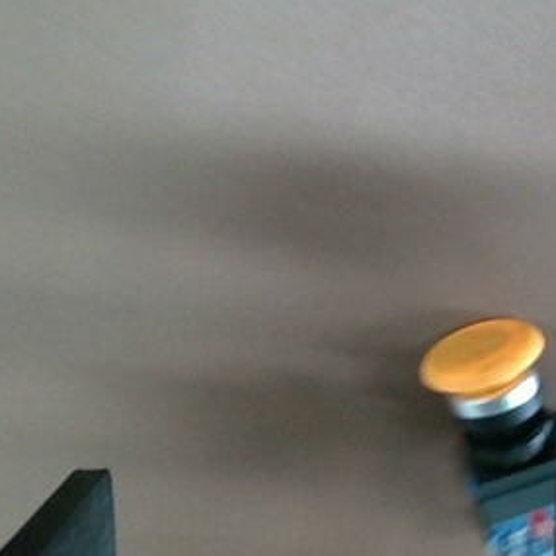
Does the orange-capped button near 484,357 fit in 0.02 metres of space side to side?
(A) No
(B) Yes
(A)
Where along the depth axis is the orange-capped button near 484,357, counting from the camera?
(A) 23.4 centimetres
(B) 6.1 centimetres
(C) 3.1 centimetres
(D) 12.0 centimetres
(A)
